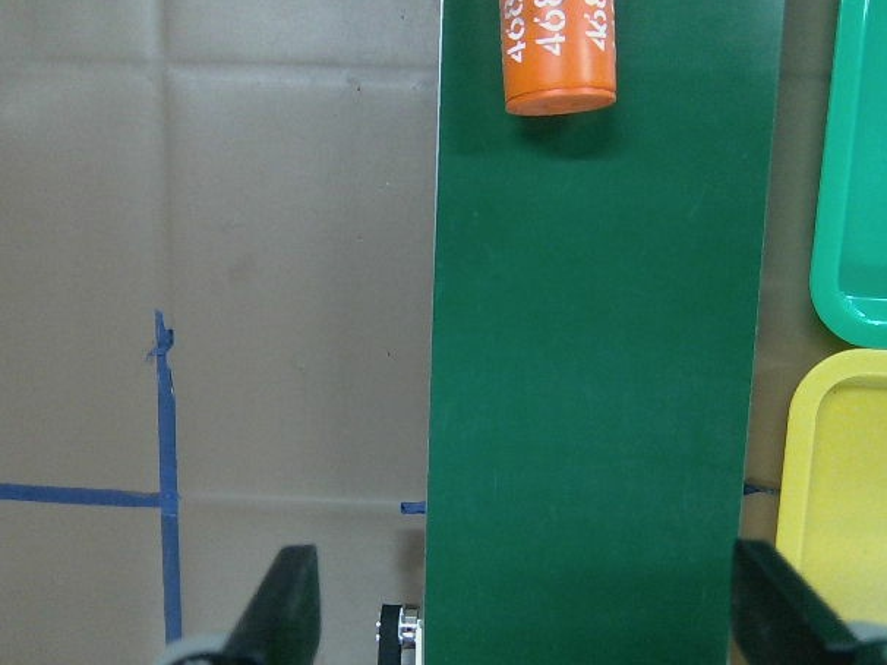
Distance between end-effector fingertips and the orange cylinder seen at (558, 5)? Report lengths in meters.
0.200 meters.
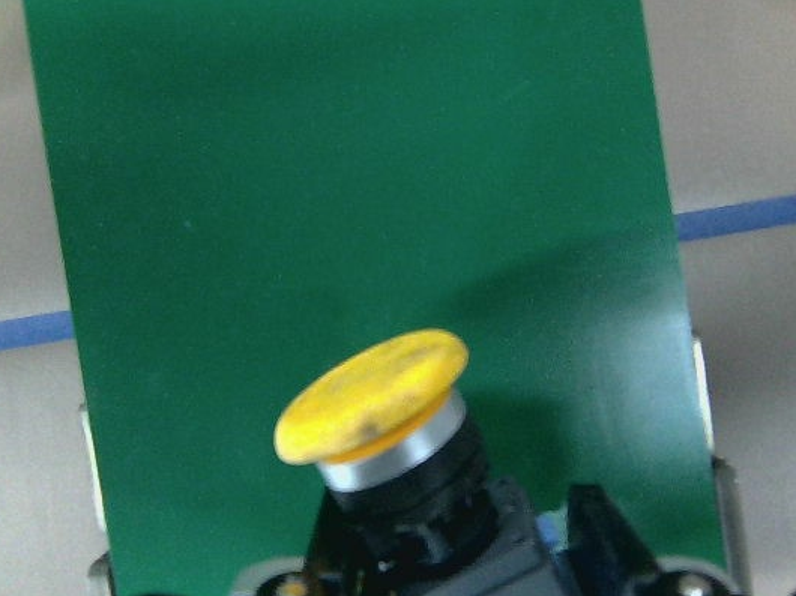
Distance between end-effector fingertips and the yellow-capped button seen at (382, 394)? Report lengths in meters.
0.047 meters.
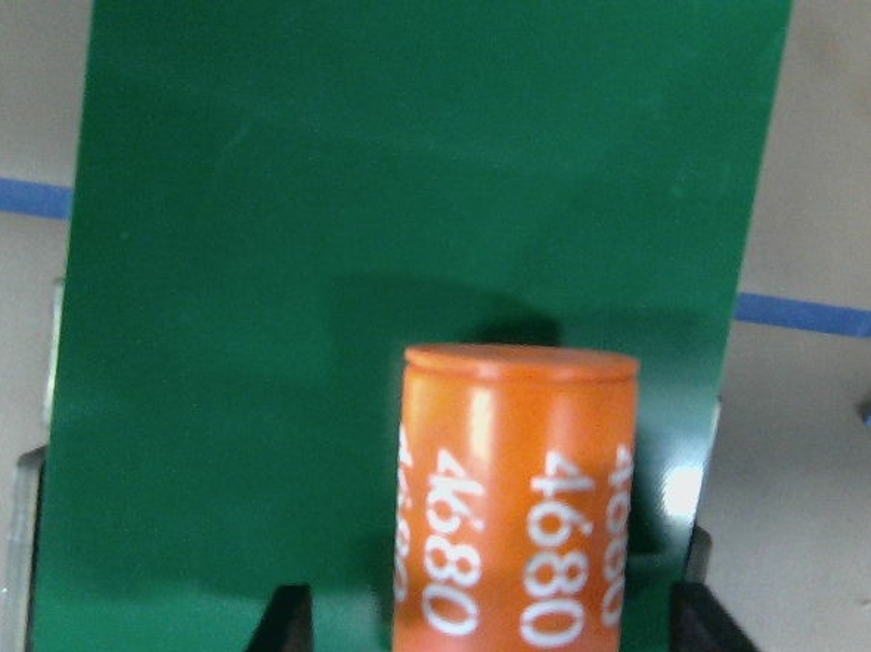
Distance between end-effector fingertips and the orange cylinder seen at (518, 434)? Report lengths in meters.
0.059 meters.
